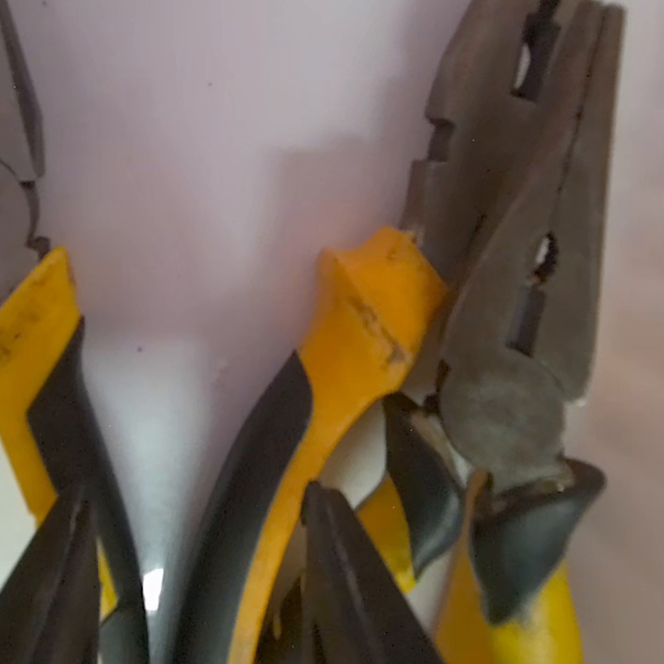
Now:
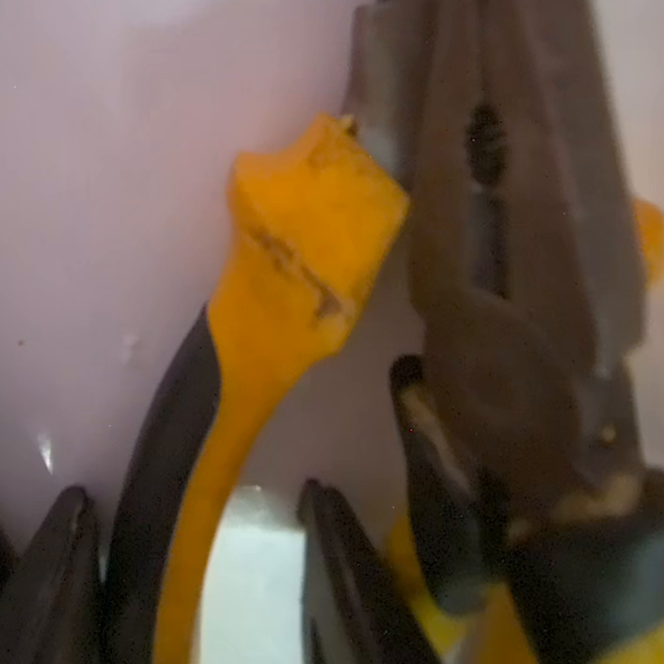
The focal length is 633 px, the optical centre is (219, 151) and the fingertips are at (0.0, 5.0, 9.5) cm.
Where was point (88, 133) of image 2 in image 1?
[228, 210]
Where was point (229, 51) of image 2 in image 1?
[332, 172]
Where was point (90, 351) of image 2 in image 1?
[191, 368]
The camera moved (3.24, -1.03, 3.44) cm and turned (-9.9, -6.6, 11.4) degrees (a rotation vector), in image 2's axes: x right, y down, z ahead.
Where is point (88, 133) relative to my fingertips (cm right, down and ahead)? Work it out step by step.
Same point in image 1: (228, 210)
Lens distortion: small
With the camera's turn undone = (228, 210) rotated by (9.9, 6.6, -11.4) degrees = (302, 91)
Parallax in x = 302 − 88 = 214 px
Pixels from centre = 302 − 219 = 83 px
Depth = (focal length × move right − pixels from centre × move ahead) ÷ parallax = (633 × 3.24 − 83 × 3.44) ÷ 214 = (2050.92 − 285.52) ÷ 214 = 1765.4 ÷ 214 = 8.2 cm
Right of the camera = (x − centre x) × depth ÷ focal length = (88 − 219) × 8.2 ÷ 633 = -1.7 cm
Down from the camera = (y − centre y) × depth ÷ focal length = (133 − 151) × 8.2 ÷ 633 = -0.2 cm
From the fingertips = (right, down, depth) − fingertips = (-1.7, -0.2, 8.2) − (0.0, 5.0, 9.5) = (-1.7, -5.2, -1.3) cm
Between the fingers? no
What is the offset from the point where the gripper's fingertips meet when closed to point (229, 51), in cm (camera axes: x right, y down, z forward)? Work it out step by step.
Same point in image 1: (332, 172)
Lens distortion: small
With the camera's turn undone = (332, 172) rotated by (9.9, 6.6, -11.4) degrees = (402, 30)
Parallax in x = 402 − 229 = 173 px
Pixels from centre = 402 − 219 = 183 px
Depth = (focal length × move right − pixels from centre × move ahead) ÷ parallax = (633 × 3.24 − 183 × 3.44) ÷ 173 = (2050.92 − 629.52) ÷ 173 = 1421.4 ÷ 173 = 8.2 cm
Right of the camera = (x − centre x) × depth ÷ focal length = (229 − 219) × 8.2 ÷ 633 = 0.1 cm
Down from the camera = (y − centre y) × depth ÷ focal length = (51 − 151) × 8.2 ÷ 633 = -1.3 cm
From the fingertips = (right, down, depth) − fingertips = (0.1, -1.3, 8.2) − (0.0, 5.0, 9.5) = (0.1, -6.3, -1.3) cm
Between the fingers? no
